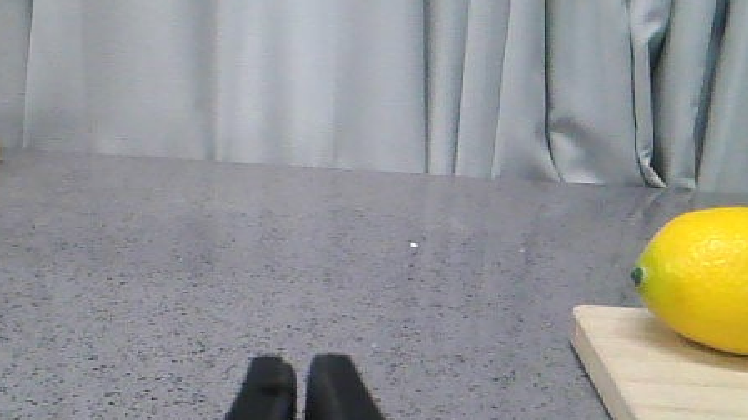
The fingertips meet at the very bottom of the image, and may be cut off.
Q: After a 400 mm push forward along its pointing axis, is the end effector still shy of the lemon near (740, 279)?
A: no
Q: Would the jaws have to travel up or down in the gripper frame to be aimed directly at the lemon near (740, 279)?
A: You'd move down.
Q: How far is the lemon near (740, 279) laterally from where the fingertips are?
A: Looks like 183 mm to the right.
